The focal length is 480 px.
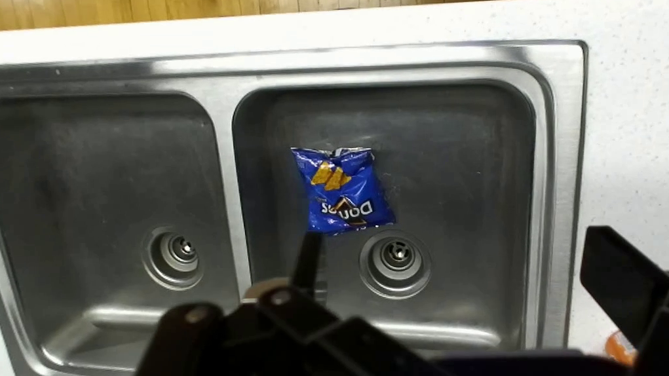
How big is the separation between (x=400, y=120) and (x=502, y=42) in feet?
0.660

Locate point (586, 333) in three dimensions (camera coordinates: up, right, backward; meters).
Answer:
(-0.178, 0.307, -0.563)

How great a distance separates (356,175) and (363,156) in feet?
0.100

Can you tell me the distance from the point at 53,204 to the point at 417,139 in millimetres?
606

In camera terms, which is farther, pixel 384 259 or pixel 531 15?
pixel 384 259

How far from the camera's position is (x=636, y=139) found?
1.608 ft

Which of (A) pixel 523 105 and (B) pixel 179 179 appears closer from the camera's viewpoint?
(A) pixel 523 105

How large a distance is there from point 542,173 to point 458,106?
16.5cm

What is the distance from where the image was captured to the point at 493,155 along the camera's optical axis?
649mm

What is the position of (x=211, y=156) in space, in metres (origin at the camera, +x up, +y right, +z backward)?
(0.049, -0.189, -0.753)

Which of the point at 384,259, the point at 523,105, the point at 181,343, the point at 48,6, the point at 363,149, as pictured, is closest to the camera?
the point at 181,343

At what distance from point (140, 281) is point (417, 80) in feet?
2.012

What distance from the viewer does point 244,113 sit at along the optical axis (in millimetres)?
612

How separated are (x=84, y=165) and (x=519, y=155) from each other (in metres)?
0.677

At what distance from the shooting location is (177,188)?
787 millimetres

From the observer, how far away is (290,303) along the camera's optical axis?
0.363ft

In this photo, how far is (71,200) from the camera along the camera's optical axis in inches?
32.80

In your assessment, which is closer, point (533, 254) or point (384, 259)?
point (533, 254)

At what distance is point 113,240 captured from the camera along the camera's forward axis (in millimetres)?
845

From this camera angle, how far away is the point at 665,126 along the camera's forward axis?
48.0 centimetres

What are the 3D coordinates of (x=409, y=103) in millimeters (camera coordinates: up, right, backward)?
(117, 105, -658)

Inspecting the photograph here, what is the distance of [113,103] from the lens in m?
0.760

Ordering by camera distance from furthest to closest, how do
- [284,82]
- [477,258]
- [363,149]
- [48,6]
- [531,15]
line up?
[48,6] > [477,258] > [363,149] > [284,82] > [531,15]
